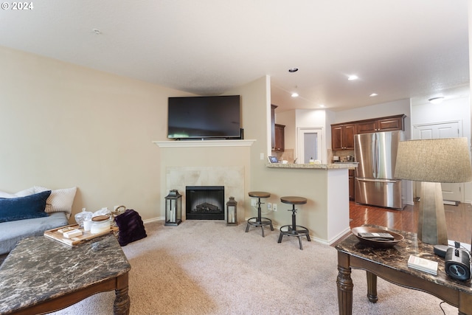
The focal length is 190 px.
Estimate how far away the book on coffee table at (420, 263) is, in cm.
98.5
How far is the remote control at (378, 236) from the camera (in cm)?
129.5
